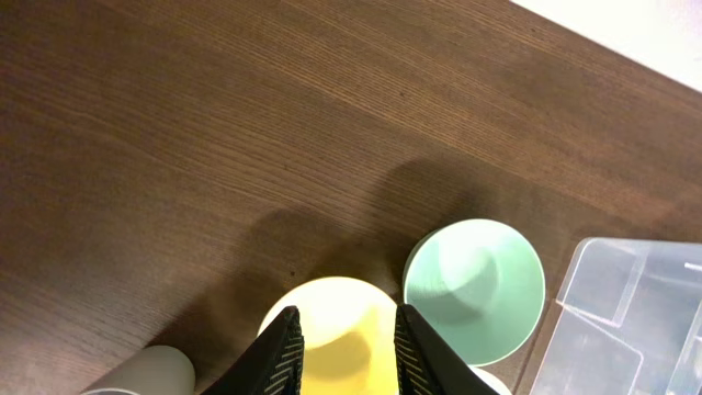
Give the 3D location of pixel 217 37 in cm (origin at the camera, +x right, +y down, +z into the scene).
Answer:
(-11.3, -13.6, 29.9)

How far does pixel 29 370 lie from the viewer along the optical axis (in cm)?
28.7

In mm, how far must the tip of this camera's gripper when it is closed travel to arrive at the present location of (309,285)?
175

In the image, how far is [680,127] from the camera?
35.8 centimetres

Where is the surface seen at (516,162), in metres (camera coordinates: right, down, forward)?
(0.156, -0.034, 0.336)

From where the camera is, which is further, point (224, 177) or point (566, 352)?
point (566, 352)

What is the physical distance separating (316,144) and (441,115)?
117mm

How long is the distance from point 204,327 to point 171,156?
14.8 centimetres

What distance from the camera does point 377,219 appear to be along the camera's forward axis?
0.320m

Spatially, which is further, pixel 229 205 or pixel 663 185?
pixel 663 185

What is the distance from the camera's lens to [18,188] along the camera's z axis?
0.283 metres

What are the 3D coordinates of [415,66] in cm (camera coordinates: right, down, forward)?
(5.7, -11.9, 32.1)

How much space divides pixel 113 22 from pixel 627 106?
0.476 metres

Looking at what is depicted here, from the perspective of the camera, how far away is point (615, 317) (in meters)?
0.352

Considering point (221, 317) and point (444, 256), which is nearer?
point (221, 317)

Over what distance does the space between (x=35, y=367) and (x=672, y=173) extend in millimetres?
611

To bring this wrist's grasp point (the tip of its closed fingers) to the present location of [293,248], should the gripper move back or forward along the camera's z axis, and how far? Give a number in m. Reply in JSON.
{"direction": "forward", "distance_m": 0.216}

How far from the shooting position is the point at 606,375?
35.3 centimetres

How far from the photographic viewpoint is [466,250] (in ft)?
1.084

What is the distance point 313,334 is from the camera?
313 mm

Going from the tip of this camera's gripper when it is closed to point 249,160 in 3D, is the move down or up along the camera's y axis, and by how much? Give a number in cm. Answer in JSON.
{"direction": "up", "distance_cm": 6.6}

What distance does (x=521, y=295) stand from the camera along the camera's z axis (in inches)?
11.92

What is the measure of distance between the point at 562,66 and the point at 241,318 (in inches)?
14.89

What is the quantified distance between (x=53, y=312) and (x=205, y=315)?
12.0cm

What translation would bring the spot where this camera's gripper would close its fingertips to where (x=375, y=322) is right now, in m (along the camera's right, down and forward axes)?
(0.022, 0.075, 0.219)
